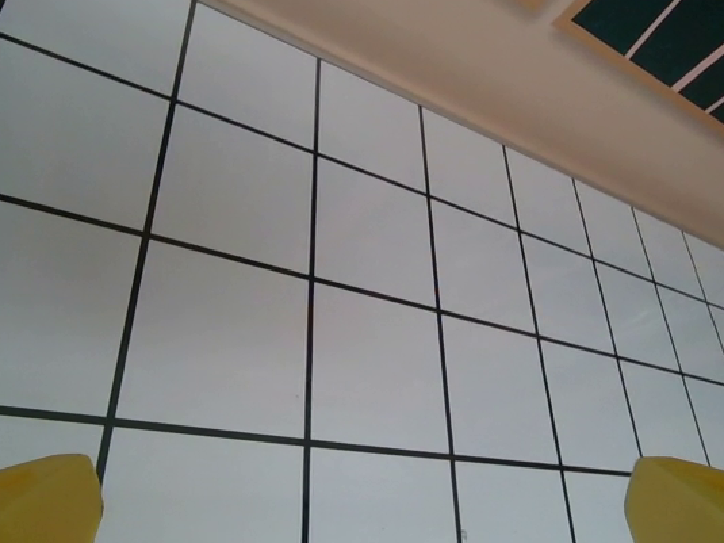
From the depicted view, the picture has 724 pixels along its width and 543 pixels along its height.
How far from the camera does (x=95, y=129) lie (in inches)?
11.76

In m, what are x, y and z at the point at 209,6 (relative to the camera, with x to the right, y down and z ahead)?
(-0.112, -0.194, 0.393)

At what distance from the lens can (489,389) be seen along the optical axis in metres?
0.372

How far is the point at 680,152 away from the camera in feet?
1.913

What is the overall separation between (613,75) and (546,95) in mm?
60

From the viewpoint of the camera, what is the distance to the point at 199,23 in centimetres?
37.7

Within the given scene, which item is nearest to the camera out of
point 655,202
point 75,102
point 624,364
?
point 75,102

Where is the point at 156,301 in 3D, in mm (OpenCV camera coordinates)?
(-106, 15, 275)

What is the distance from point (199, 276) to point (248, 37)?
0.205 metres

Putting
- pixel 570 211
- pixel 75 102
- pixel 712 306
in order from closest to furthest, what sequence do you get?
pixel 75 102 < pixel 570 211 < pixel 712 306

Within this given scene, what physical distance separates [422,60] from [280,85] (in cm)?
14.7

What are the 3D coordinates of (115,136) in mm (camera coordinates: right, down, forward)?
(-141, -77, 304)

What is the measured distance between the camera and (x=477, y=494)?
12.92 inches

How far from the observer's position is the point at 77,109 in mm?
299

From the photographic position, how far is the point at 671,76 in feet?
1.627

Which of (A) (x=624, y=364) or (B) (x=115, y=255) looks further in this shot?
(A) (x=624, y=364)

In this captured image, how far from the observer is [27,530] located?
71 millimetres

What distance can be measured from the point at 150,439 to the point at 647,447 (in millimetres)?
393

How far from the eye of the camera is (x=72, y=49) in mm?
313

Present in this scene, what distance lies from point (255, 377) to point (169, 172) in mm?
130

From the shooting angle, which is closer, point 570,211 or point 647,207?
point 570,211

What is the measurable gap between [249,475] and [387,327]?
13.1cm
